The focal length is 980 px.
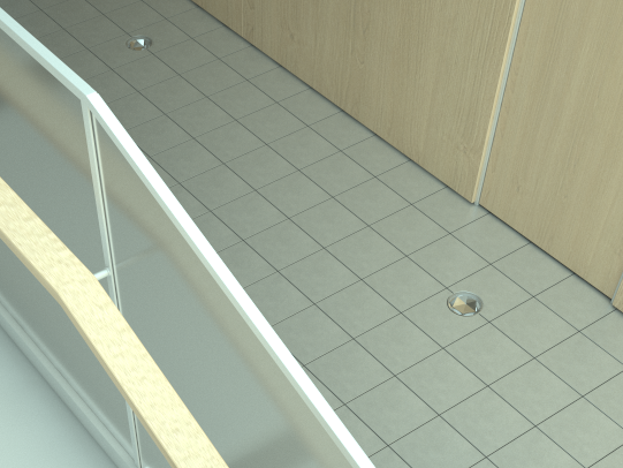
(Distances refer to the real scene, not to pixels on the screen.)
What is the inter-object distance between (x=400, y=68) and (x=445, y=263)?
1.21 meters

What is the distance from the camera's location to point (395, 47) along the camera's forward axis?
6118 mm

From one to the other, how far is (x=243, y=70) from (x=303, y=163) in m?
1.08

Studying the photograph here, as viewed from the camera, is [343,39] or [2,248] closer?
[2,248]

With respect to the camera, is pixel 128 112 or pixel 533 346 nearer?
pixel 533 346

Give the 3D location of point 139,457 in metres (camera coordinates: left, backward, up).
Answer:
(0.42, -2.34, -0.53)

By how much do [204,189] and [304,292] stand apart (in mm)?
1052

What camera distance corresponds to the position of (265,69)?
7.08m

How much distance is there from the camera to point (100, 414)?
247 centimetres

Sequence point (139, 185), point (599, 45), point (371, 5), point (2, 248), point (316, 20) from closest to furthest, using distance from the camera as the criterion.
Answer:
point (139, 185)
point (2, 248)
point (599, 45)
point (371, 5)
point (316, 20)

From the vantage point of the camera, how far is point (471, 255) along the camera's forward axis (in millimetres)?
5681

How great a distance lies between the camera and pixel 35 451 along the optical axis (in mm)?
2490

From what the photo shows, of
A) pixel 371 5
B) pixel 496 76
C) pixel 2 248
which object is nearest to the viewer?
pixel 2 248

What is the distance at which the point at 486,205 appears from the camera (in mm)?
5972

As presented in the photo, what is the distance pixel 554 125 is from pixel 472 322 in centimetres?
103

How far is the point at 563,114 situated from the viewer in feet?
17.5

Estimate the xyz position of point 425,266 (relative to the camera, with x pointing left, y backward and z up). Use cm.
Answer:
(-62, -559, -19)

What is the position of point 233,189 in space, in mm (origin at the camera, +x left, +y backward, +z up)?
(465, -6063, 246)

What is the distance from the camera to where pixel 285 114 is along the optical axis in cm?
668

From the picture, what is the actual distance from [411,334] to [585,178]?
114 cm

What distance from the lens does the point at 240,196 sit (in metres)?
6.02

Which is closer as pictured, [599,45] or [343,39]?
[599,45]

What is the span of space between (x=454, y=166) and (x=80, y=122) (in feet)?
14.4
